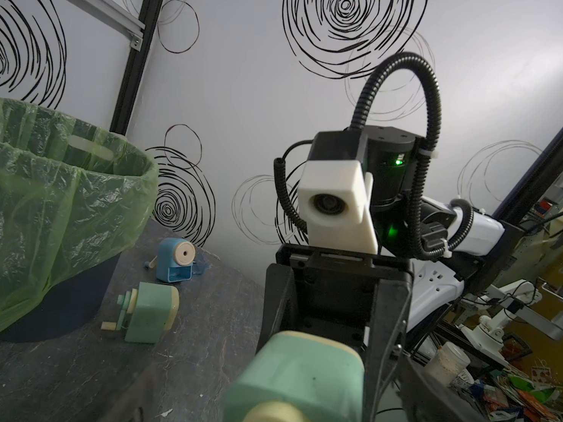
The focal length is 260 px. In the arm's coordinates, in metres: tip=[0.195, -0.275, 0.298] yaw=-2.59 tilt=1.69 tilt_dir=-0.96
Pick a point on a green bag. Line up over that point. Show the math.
Green bag: at (36, 188)
Where the gripper would land: (266, 391)
Offset right in the picture ≈ -0.215 m
Offset up in the picture ≈ 0.163 m
Picture right, in the arm's axes = (cos(yaw), sin(yaw)) = (cos(-2.59), sin(-2.59)) = (-0.852, -0.524)
Picture up, in the arm's axes = (-sin(yaw), cos(yaw)) = (0.524, -0.852)
Move = offset right × picture right + offset up × picture up = -0.215 × (-0.852, -0.524) + 0.163 × (0.524, -0.852) = (0.269, -0.026) m
Target = tip + move = (0.195, -0.275) + (0.269, -0.026) = (0.464, -0.301) m
Distance to move = √(0.269² + (-0.026)²) = 0.270 m
Already lined up (within 0.02 m)? 0.270 ≥ 0.02, so no
